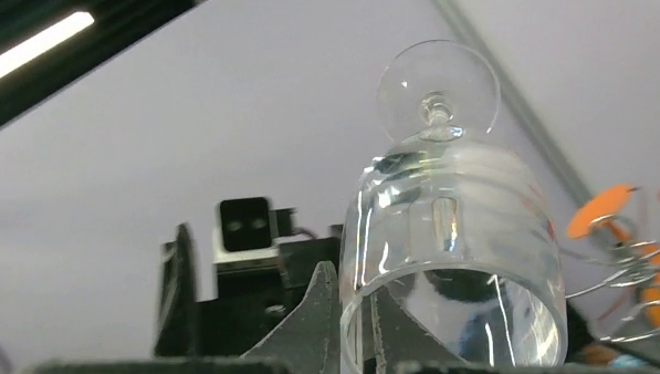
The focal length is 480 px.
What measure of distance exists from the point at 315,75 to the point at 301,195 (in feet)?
0.721

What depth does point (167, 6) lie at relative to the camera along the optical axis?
2849 millimetres

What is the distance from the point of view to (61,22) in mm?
2450

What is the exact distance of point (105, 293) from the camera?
79.8 centimetres

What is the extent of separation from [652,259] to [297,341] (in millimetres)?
403

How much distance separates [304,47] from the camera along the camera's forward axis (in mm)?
889

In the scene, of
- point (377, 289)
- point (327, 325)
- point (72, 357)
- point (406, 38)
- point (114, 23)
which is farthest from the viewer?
point (114, 23)

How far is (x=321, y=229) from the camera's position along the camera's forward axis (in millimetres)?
854

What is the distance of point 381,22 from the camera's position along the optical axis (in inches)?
35.98

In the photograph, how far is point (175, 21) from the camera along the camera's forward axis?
0.864m

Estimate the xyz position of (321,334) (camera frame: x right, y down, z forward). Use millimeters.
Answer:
(-2, 27, 88)

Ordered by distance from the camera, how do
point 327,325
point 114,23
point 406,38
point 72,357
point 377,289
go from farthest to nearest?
point 114,23 → point 406,38 → point 72,357 → point 377,289 → point 327,325

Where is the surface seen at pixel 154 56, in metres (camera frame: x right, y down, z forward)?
(-0.299, -0.221, 0.852)

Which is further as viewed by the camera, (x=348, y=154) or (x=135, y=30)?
(x=135, y=30)

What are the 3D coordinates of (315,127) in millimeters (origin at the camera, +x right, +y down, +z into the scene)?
(-24, -105, 876)

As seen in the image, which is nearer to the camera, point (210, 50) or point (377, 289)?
point (377, 289)

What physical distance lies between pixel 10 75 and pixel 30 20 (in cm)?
36.1

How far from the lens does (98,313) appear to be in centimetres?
79.3

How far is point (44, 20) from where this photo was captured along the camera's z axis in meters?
2.376

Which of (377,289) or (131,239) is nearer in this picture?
(377,289)

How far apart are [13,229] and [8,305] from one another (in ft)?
0.399

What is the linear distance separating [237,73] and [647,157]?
0.703 m

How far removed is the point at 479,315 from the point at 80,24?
2.858m
